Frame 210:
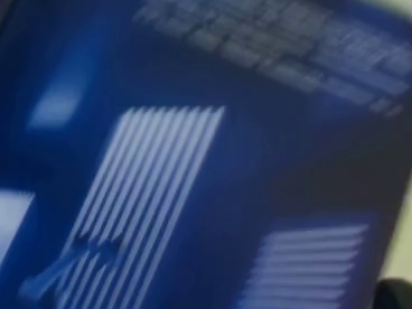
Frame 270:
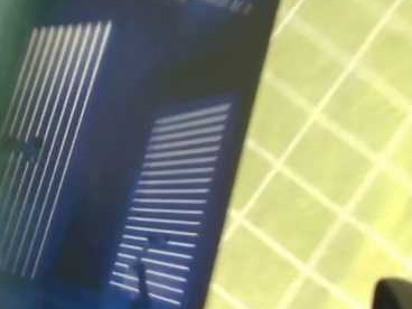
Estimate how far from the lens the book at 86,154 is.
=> 374 millimetres
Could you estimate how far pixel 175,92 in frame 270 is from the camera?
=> 396 millimetres
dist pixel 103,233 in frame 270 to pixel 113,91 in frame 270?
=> 81 millimetres
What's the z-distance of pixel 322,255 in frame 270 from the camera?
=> 406 millimetres
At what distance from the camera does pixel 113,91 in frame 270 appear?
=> 385 millimetres
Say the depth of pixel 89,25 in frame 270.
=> 389 millimetres
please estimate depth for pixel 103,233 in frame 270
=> 369 millimetres
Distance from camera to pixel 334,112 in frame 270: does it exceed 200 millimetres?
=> yes
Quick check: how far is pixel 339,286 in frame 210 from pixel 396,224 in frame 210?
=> 40 millimetres
